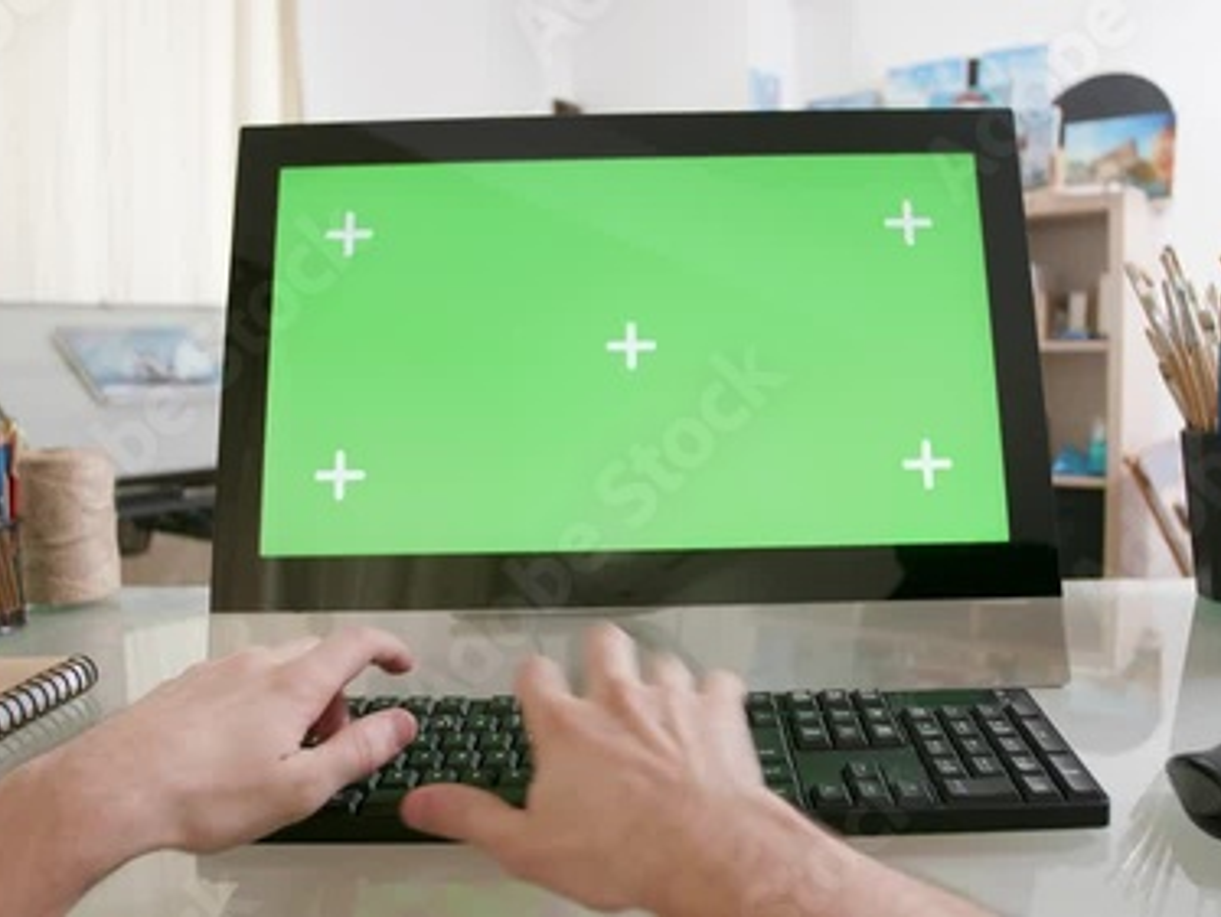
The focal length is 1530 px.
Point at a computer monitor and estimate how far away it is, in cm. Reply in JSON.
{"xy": [631, 367], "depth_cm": 95.8}
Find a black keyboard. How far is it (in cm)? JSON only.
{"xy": [798, 761], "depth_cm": 76.8}
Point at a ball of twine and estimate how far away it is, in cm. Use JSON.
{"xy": [66, 527], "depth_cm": 119.5}
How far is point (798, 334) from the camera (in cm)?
95.5
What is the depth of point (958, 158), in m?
0.962
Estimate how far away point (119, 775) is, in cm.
69.7
